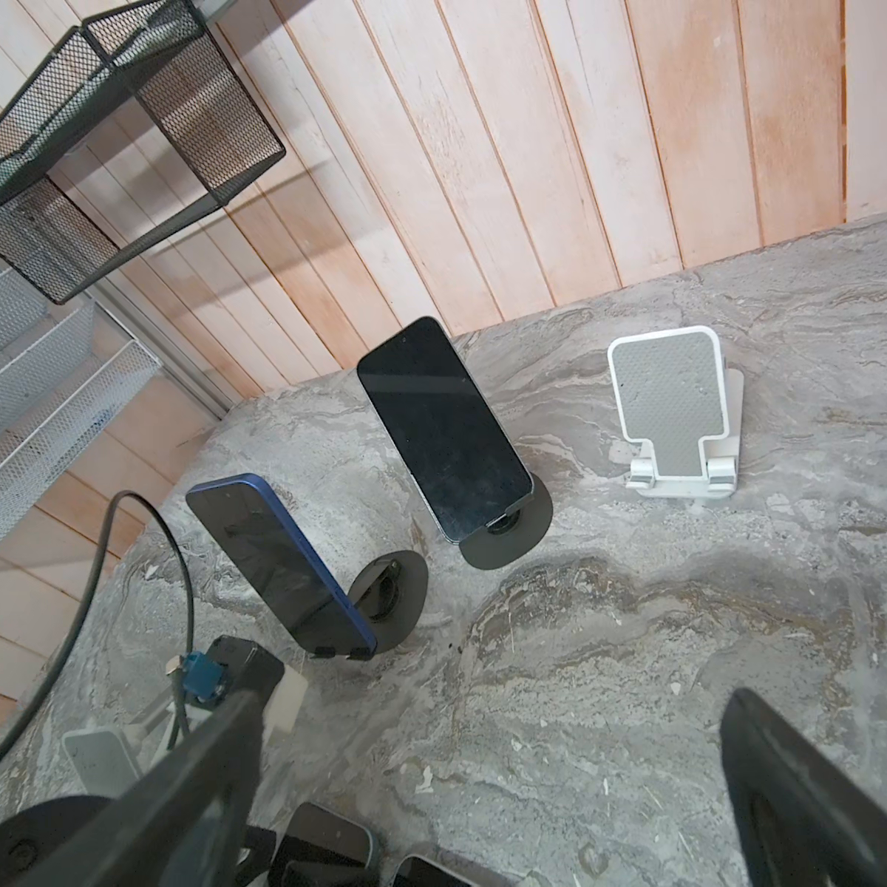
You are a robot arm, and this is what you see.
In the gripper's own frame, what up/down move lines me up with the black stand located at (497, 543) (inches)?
6.1 in down.
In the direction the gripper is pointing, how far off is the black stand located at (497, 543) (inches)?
9.7 in.
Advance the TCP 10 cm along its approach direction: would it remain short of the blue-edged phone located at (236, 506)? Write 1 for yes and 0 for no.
1
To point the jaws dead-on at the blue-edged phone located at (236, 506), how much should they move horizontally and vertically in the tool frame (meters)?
0.147 m left, 0.081 m down.
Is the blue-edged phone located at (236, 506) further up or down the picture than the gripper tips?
Up.
